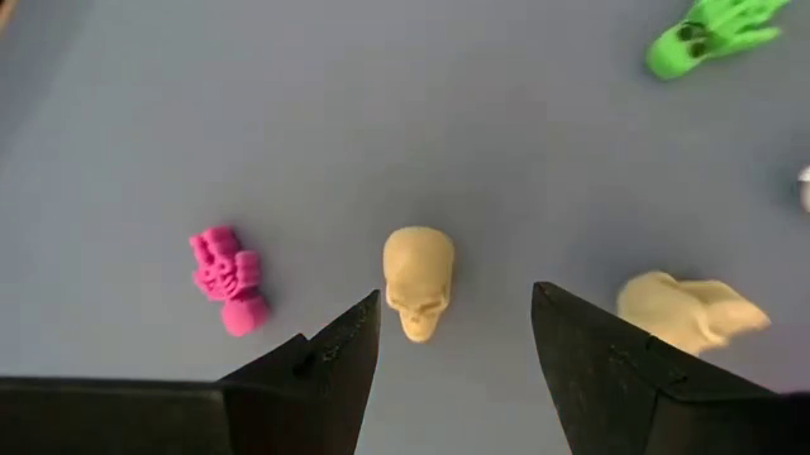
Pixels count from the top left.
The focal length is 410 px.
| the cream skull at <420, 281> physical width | 0.7 inches. |
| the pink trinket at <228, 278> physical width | 0.8 inches. |
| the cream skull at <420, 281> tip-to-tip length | 1.3 inches. |
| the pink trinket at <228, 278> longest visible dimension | 1.4 inches. |
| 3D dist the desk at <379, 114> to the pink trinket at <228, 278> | 2.7 inches. |
